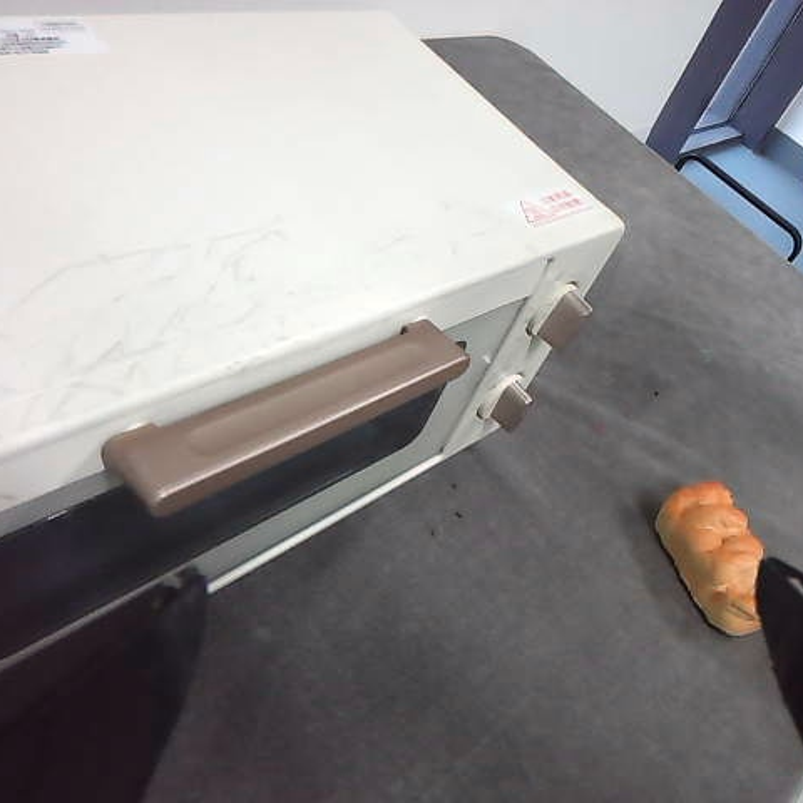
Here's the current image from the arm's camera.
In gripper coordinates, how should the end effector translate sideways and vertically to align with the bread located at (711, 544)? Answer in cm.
right 15.1 cm, then down 19.6 cm
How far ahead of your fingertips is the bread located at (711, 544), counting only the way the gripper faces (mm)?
338 mm
